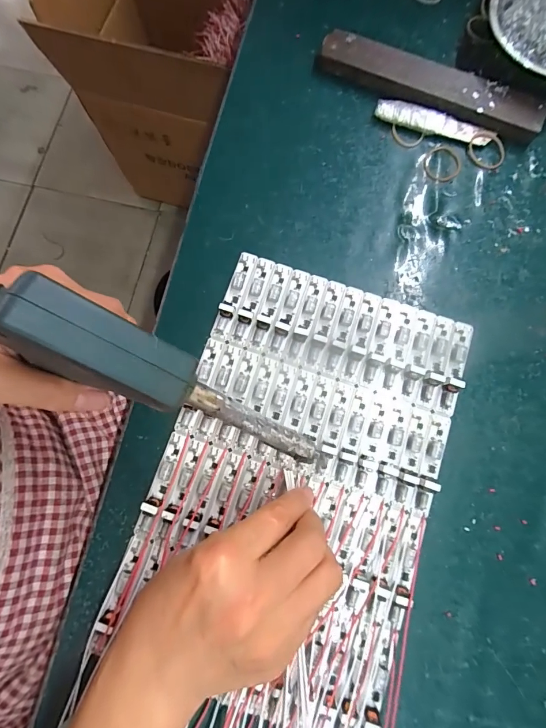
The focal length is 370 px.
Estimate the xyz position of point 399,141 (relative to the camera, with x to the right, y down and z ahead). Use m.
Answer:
(0.110, -0.192, 0.309)

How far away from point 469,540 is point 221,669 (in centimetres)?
18.3

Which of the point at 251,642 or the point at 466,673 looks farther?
the point at 466,673

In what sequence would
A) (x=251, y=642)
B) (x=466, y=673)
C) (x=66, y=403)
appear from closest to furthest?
(x=251, y=642)
(x=66, y=403)
(x=466, y=673)

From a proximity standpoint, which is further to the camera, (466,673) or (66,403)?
(466,673)

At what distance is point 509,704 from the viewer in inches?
9.74

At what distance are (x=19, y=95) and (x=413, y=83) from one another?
1.562 m

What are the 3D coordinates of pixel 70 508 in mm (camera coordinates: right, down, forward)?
(-172, 122, 318)

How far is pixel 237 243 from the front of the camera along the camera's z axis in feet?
0.977

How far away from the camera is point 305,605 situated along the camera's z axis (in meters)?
0.189

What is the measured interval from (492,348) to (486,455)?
0.082 meters

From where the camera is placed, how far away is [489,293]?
289 mm

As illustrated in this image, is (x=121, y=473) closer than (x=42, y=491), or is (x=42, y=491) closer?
(x=121, y=473)

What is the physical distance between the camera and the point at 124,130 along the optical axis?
2.813 feet

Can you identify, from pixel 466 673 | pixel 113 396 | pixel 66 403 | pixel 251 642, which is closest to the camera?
pixel 251 642

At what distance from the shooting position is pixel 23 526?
0.944 ft

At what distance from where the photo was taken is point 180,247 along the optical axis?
0.988 ft

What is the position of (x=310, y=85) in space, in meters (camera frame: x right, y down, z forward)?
(0.033, -0.247, 0.317)

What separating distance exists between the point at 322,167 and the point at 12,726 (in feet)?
1.834

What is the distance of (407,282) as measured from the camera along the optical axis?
29.0 cm

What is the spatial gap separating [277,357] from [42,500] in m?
0.224

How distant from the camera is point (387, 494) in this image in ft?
0.871

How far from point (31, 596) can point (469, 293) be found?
41.7 centimetres
